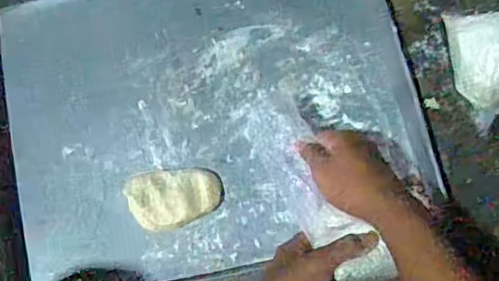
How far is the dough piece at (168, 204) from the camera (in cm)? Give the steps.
Endpoints: (128, 207), (223, 187)
Actual size ≈ 11.4 cm
Size in pixels = √((223 − 128)² + (207 − 187)²) = 97 px
Focal length ≈ 570 px
Depth = focal length × actual size / size in pixels = 570 × 11.4 / 97 = 67.0 cm
